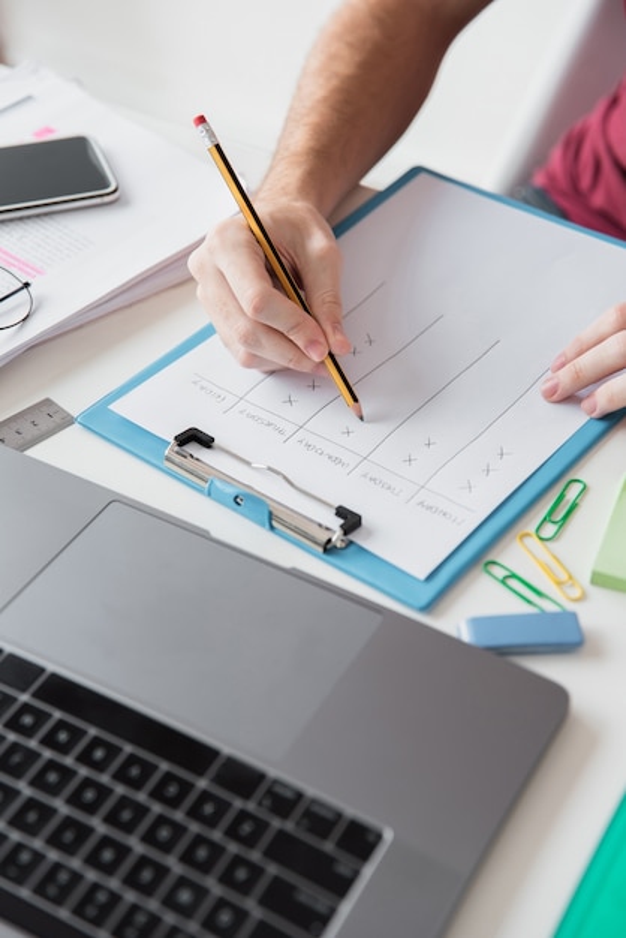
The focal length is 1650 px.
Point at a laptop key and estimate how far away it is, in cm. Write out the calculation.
Pixel: (312, 863)
Endpoints: (270, 842), (351, 884)
Size in pixels = √((351 - 270)² + (884 - 842)²) = 91 px
Actual size ≈ 3.6 cm
Depth = focal length · actual size / size in pixels = 1650 · 3.6 / 91 = 65.3 cm
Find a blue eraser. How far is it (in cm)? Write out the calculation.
Pixel: (523, 633)
Endpoints: (459, 633), (581, 633)
Size in pixels = 581 - 459 = 122 px
Actual size ≈ 5.5 cm
Depth = focal length · actual size / size in pixels = 1650 · 5.5 / 122 = 74.4 cm
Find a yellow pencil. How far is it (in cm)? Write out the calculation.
Pixel: (271, 252)
Endpoints: (196, 117), (361, 417)
Size in pixels = √((361 - 196)² + (417 - 117)²) = 342 px
Actual size ≈ 17.6 cm
Depth = focal length · actual size / size in pixels = 1650 · 17.6 / 342 = 84.9 cm
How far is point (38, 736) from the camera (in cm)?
68.9
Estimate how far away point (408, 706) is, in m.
0.70
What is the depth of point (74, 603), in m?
0.75
